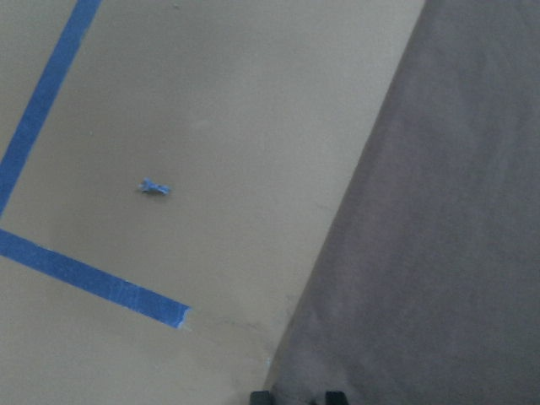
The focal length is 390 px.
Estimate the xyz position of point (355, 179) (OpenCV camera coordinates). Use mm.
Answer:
(37, -11, 169)

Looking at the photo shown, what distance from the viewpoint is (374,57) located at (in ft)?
0.57

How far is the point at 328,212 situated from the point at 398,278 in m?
0.04

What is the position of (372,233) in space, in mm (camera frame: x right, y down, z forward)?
(43, 12, 167)

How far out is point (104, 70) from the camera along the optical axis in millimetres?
174

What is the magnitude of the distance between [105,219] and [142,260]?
0.077 feet

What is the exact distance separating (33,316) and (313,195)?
0.13 meters

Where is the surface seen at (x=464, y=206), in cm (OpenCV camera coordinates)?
(8.3, 0.1, 16.8)

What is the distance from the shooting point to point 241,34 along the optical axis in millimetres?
175

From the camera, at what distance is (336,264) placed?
0.17 metres

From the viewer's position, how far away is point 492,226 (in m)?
0.17

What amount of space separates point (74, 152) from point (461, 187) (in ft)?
0.55

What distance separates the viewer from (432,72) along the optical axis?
0.568ft

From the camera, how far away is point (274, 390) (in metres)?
0.16

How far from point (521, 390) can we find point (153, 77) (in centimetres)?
20.5

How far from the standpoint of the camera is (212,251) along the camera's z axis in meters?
0.17

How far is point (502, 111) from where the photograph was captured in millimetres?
171

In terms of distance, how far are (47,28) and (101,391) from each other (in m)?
0.16
